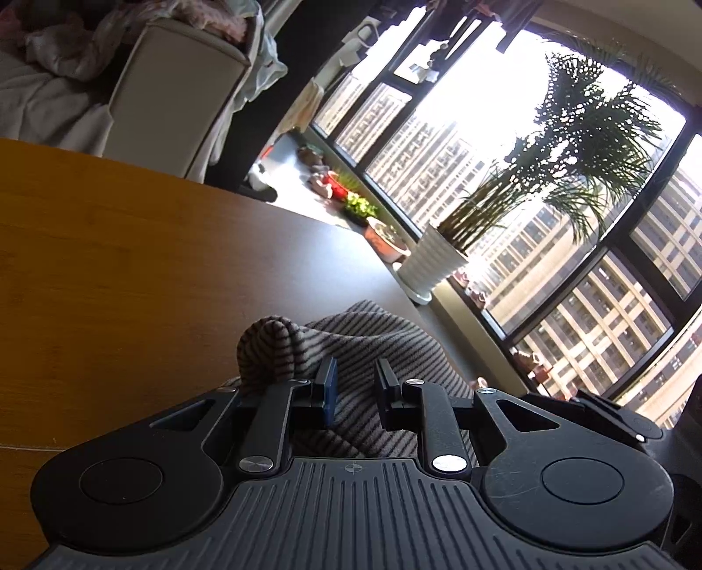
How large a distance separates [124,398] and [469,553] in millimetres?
160

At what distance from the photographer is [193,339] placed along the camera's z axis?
18.6 centimetres

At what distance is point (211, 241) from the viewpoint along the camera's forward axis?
10.44 inches

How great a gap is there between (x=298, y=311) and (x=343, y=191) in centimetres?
242.2

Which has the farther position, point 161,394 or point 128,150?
point 128,150

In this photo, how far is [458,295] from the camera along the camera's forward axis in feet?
6.857

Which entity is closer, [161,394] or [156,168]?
[161,394]

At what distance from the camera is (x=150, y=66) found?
1.395 feet

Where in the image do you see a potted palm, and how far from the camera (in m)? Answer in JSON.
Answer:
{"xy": [439, 263], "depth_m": 1.849}

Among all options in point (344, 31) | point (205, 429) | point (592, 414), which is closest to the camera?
point (205, 429)

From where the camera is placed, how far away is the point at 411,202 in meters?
2.635

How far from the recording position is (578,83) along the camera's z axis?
1352 mm

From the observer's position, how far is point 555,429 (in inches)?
2.75

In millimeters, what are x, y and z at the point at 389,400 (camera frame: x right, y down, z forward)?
(13, 37, 107)

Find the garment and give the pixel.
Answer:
[363,346]

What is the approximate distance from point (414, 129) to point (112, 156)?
2664mm

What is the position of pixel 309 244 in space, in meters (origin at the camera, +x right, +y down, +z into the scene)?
(-0.049, -0.055, 0.382)

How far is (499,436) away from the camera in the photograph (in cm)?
7.0

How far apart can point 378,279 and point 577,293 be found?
183.1cm
